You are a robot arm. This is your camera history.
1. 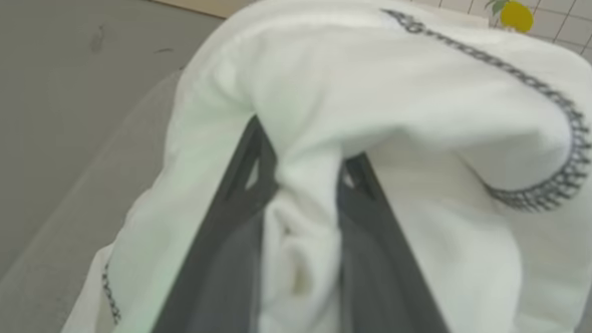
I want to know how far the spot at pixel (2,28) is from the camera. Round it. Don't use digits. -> ninety-three centimetres
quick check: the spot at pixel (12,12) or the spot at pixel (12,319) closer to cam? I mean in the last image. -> the spot at pixel (12,319)
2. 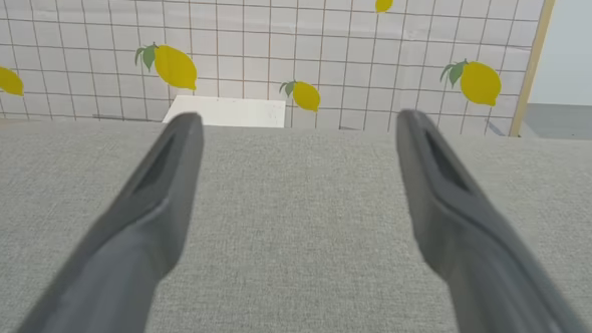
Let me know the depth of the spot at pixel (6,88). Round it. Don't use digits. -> ninety-three centimetres
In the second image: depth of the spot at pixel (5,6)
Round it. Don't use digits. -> eighty-four centimetres
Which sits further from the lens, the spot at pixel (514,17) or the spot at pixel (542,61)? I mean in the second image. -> the spot at pixel (542,61)
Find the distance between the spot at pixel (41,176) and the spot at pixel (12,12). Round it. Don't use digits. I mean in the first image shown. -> forty-four centimetres
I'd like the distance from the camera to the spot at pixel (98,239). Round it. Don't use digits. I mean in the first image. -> thirty-one centimetres
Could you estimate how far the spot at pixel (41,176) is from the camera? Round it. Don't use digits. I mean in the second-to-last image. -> seventy-four centimetres
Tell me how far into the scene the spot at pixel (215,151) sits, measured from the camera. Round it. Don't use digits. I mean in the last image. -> forty centimetres
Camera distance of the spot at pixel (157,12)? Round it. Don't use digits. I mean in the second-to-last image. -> ninety-eight centimetres
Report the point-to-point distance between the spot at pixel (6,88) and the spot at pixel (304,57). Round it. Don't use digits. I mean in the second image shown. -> fifty-nine centimetres
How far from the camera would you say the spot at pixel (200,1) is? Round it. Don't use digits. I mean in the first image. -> ninety-five centimetres
